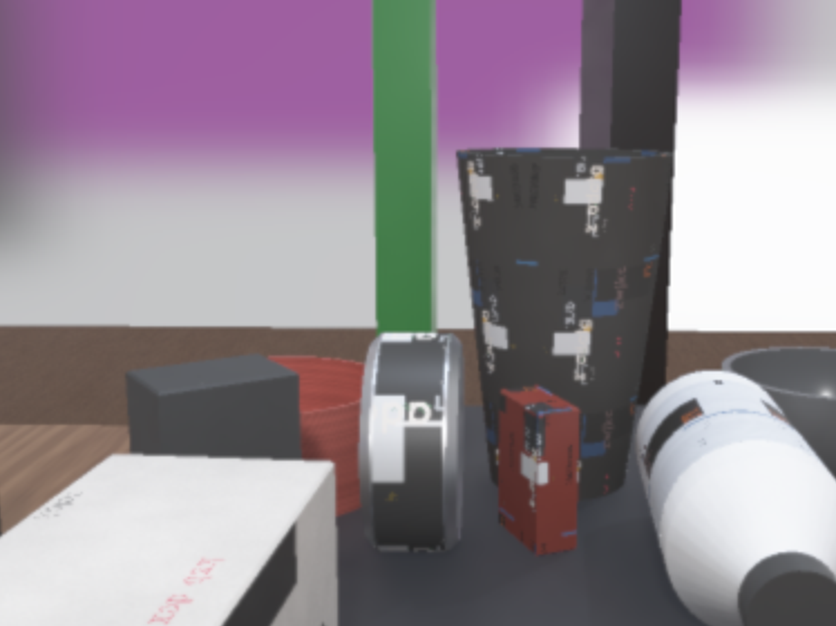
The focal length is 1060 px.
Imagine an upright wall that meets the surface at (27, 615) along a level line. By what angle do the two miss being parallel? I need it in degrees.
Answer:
about 90 degrees
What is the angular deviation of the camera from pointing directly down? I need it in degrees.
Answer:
about 79 degrees
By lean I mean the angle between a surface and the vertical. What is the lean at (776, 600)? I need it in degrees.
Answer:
about 0 degrees
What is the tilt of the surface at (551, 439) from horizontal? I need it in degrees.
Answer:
about 90 degrees
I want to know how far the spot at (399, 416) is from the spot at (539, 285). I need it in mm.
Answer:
about 97 mm
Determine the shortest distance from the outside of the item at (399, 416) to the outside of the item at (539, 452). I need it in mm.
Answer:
about 15 mm
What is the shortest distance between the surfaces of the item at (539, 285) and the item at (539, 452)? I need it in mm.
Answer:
about 14 mm
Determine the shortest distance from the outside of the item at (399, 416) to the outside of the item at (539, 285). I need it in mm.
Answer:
about 21 mm
